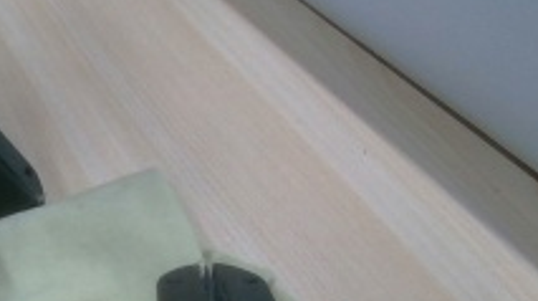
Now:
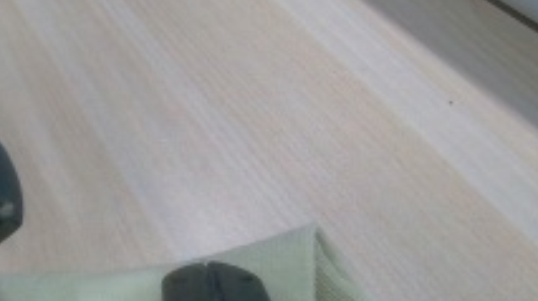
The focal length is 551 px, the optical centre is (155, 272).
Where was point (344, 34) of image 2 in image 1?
[284, 92]
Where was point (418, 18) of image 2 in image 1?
[342, 84]
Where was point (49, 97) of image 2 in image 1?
[36, 127]
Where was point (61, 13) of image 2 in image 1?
[48, 57]
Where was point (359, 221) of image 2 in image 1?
[290, 240]
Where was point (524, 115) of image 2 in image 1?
[419, 164]
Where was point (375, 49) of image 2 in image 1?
[307, 105]
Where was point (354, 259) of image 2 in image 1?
[285, 269]
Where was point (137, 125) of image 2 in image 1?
[112, 154]
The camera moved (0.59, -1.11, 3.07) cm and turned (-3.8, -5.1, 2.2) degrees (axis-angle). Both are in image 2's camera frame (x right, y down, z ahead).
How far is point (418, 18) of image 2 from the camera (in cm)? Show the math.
Match in image 1: (342, 84)
Lens distortion: small
Corrected for the turn = (342, 84) rotated by (3.8, 5.1, -2.2) degrees = (396, 26)
Parallax in x = 396 - 418 = -22 px
Pixels from centre = 396 - 155 = 241 px
Depth = (focal length × move right - pixels from centre × move ahead) / parallax = (551 × 0.59 - 241 × 3.07) / (-22) = (325.09 - 739.87) / (-22) = -414.78 / (-22) = 18.9 cm
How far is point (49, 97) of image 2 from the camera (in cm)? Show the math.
Match in image 1: (36, 127)
Lens distortion: small
Corrected for the turn = (36, 127) rotated by (3.8, 5.1, -2.2) degrees = (79, 94)
Parallax in x = 79 - 49 = 30 px
Pixels from centre = 79 - 155 = -76 px
Depth = (focal length × move right - pixels from centre × move ahead) / parallax = (551 × 0.59 - (-76) × 3.07) / 30 = (325.09 - (-233.32)) / 30 = 558.41 / 30 = 18.6 cm
